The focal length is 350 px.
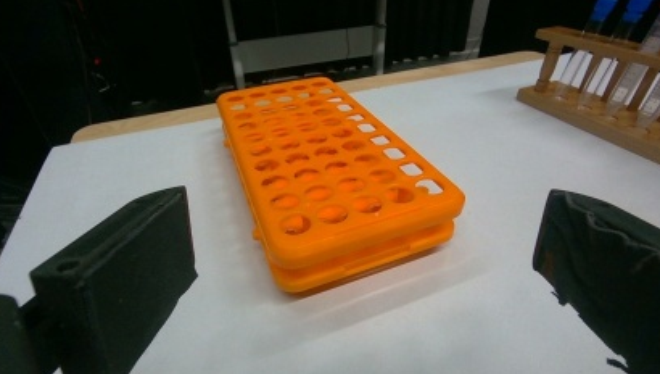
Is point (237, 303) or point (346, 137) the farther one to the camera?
point (346, 137)

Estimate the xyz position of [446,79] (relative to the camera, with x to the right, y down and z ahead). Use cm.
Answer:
(17.2, -15.8, 51.4)

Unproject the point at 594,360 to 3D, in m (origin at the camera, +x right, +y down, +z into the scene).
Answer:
(0.138, 0.090, 0.181)

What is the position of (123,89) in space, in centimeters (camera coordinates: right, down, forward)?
(-105.5, -49.7, 177.3)

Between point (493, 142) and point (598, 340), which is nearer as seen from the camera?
point (598, 340)

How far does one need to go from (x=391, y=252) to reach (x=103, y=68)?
1990mm

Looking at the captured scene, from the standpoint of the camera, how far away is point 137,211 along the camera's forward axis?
7.6cm

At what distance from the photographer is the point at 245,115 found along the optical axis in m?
0.324

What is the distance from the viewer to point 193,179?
32.2 cm

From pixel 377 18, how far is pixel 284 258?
1.809 metres

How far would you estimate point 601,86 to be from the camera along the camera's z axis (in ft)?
1.557

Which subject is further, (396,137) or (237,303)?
(396,137)

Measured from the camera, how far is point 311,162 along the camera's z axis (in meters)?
0.253

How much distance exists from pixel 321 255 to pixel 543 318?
0.441ft

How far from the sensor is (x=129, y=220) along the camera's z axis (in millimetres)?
73

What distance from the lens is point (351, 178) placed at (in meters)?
0.235

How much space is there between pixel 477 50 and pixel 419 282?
2.836 m

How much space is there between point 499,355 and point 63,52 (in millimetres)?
1441

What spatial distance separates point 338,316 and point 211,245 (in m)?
0.109

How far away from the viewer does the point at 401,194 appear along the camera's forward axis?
0.224 meters

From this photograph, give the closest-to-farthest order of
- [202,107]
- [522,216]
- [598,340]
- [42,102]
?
[598,340]
[522,216]
[202,107]
[42,102]

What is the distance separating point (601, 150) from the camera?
346 millimetres

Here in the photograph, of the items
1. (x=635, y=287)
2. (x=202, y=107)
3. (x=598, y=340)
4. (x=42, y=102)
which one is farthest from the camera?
(x=42, y=102)
